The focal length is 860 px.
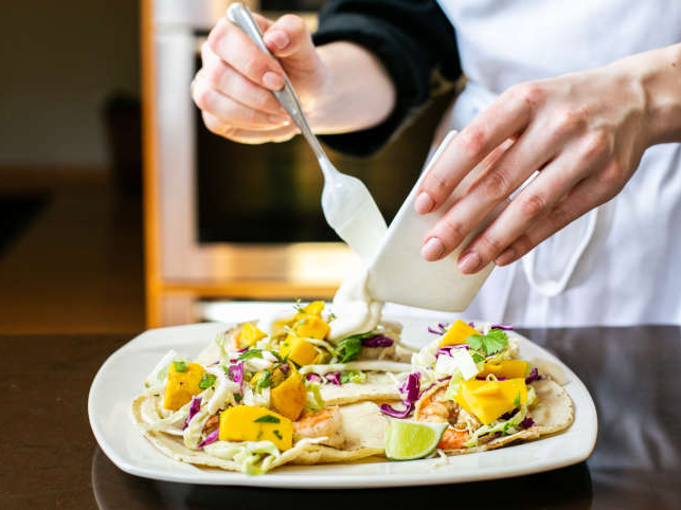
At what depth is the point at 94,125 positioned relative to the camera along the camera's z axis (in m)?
5.82

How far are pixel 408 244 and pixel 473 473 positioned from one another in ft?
0.81

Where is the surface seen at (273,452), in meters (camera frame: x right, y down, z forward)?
(-0.05, 0.16, 0.69)

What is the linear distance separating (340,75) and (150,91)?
3.63 ft

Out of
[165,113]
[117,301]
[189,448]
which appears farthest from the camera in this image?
[117,301]

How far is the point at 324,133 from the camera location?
1.46 metres

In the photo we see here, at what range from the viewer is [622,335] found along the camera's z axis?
3.63 ft

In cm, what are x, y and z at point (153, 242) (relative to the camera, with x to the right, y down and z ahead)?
(-52, -3, 238)

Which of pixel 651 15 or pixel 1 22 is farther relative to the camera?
pixel 1 22

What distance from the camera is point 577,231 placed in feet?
4.17

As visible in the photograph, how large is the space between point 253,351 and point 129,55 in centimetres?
525

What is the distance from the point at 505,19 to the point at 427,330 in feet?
1.78

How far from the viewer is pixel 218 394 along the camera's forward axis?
2.54 ft

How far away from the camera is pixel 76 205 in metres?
5.34

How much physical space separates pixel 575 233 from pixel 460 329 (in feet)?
1.50

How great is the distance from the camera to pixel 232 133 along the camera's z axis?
121cm

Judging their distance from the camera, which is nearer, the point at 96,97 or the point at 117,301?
the point at 117,301

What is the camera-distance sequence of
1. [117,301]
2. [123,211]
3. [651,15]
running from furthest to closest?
[123,211]
[117,301]
[651,15]

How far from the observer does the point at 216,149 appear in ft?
7.65

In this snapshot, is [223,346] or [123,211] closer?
[223,346]

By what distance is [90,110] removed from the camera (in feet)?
19.0

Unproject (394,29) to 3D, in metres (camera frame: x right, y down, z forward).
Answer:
(0.09, -0.37, 1.42)

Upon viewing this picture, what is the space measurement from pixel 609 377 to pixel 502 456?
0.31 metres
